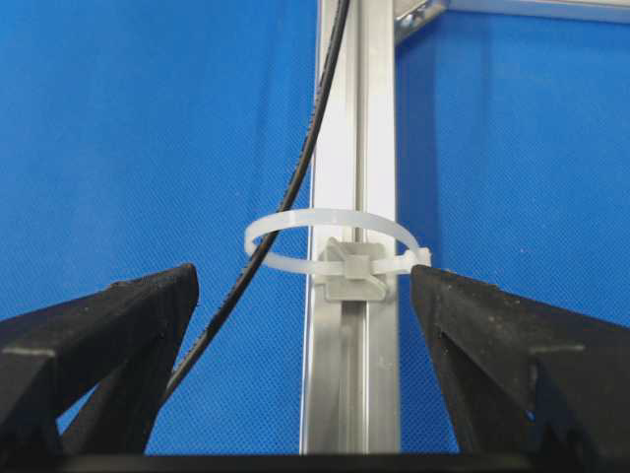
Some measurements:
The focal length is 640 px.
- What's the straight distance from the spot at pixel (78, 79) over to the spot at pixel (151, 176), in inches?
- 2 in
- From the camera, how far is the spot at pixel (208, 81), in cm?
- 27 cm
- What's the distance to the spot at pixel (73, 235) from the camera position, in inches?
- 9 in
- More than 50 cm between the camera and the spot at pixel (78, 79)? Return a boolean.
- false
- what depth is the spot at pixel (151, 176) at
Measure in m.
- 0.25 m
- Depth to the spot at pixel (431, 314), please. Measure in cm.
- 14 cm
